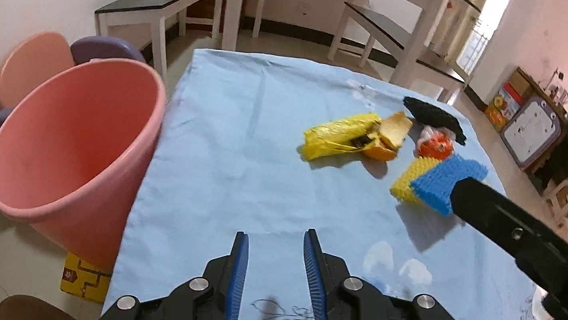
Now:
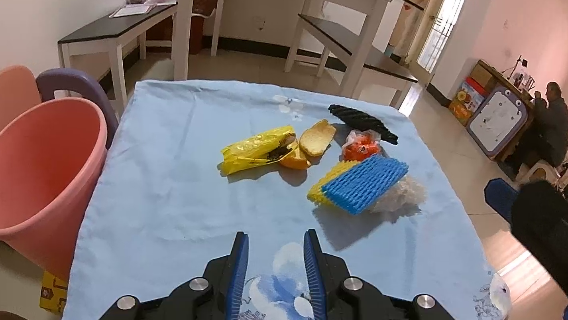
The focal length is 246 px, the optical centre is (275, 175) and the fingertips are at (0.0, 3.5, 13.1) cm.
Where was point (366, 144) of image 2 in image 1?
[443, 142]
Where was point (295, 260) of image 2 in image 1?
[385, 261]
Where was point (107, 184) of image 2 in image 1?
[165, 159]
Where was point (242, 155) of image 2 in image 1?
[329, 139]
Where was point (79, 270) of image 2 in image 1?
[127, 268]
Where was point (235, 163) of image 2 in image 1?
[321, 148]
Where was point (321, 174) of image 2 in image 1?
[402, 169]
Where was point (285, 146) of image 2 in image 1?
[367, 135]
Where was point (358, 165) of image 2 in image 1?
[443, 163]
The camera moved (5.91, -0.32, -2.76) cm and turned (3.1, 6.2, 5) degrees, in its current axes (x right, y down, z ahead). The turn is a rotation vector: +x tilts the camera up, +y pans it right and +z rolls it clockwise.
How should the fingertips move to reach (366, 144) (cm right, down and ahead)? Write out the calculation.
Match in image 1: (443, 142)
Lens distortion: too large to triangulate
Depth ≈ 30.5 cm
Right of the camera ≈ 11.9 cm
Down from the camera ≈ -4.0 cm
From the fingertips = (right, down, depth) − fingertips = (11.9, -4.0, 30.5) − (0.0, 3.5, 13.1) = (11.9, -7.5, 17.4) cm
Is that point where the fingertips would close? no
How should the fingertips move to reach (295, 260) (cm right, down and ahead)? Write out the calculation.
Match in image 1: (385, 261)
Lens distortion: too large to triangulate
Depth ≈ 21.6 cm
Right of the camera ≈ 1.9 cm
Down from the camera ≈ 7.9 cm
From the fingertips = (right, down, depth) − fingertips = (1.9, 7.9, 21.6) − (0.0, 3.5, 13.1) = (1.9, 4.4, 8.5) cm
Is that point where the fingertips would close? no
